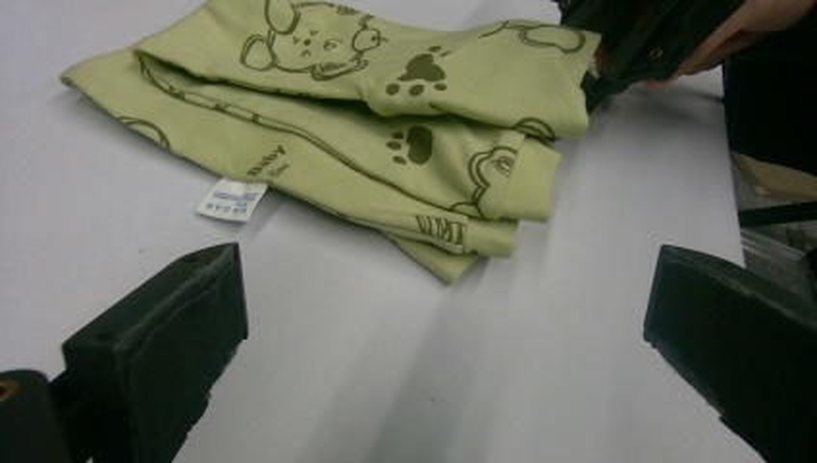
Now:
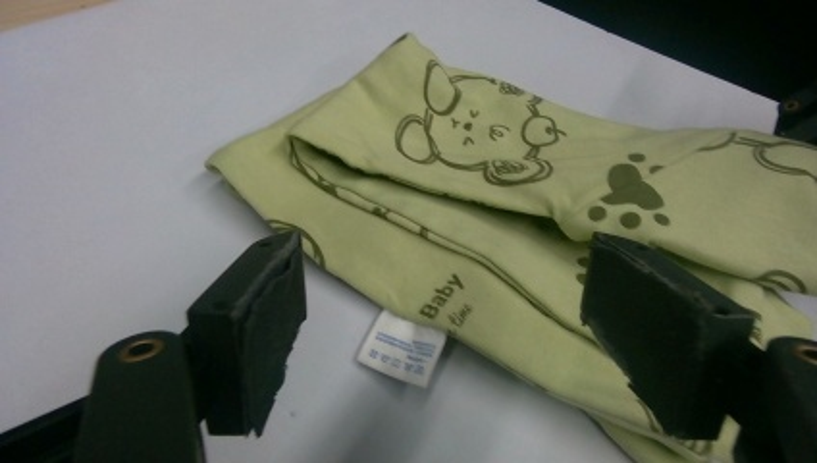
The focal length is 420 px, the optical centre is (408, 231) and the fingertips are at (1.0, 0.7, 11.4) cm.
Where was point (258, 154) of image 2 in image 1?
[113, 70]
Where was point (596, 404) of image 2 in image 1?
[380, 219]
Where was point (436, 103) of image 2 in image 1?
[277, 24]
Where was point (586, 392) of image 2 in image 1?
[375, 213]
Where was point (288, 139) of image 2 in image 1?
[136, 55]
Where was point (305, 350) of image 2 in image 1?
[152, 209]
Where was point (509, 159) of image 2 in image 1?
[335, 61]
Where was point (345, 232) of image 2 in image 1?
[190, 124]
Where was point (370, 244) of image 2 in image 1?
[212, 131]
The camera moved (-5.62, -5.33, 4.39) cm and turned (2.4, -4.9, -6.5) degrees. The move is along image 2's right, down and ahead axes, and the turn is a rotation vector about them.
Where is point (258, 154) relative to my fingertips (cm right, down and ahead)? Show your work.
Same point in image 1: (113, 70)
Lens distortion: small
Corrected for the turn = (113, 70) rotated by (-2.4, 4.9, 6.5) degrees = (185, 69)
Shift in y = 69 - 154 = -85 px
Pixels from centre = 69 - 231 = -162 px
Depth = (focal length × move down - pixels from centre × move ahead) / shift = (420 × (-5.33) - (-162) × 4.39) / (-85) = (-2238.6 - (-711.18)) / (-85) = -1527.42 / (-85) = 18.0 cm
Right of the camera = (x - centre x) × depth / focal length = (258 - 408) × 18.0 / 420 = -6.4 cm
Down from the camera = (y - centre y) × depth / focal length = (154 - 231) × 18.0 / 420 = -3.3 cm
From the fingertips = (right, down, depth) - fingertips = (-6.4, -3.3, 18.0) - (1.0, 0.7, 11.4) = (-7.4, -4.0, 6.6) cm
Between the fingers? no
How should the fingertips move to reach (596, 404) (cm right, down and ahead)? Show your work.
Same point in image 1: (380, 219)
Lens distortion: small
Corrected for the turn = (380, 219) rotated by (-2.4, 4.9, 6.5) degrees = (416, 236)
Shift in x = 416 - 596 = -180 px
Pixels from centre = 416 - 408 = 8 px
Depth = (focal length × move right - pixels from centre × move ahead) / shift = (420 × (-5.62) - 8 × 4.39) / (-180) = (-2360.4 - 35.12) / (-180) = -2395.52 / (-180) = 13.3 cm
Right of the camera = (x - centre x) × depth / focal length = (596 - 408) × 13.3 / 420 = 6.0 cm
Down from the camera = (y - centre y) × depth / focal length = (404 - 231) × 13.3 / 420 = 5.5 cm
From the fingertips = (right, down, depth) - fingertips = (6.0, 5.5, 13.3) - (1.0, 0.7, 11.4) = (5.0, 4.8, 1.9) cm
Between the fingers? no
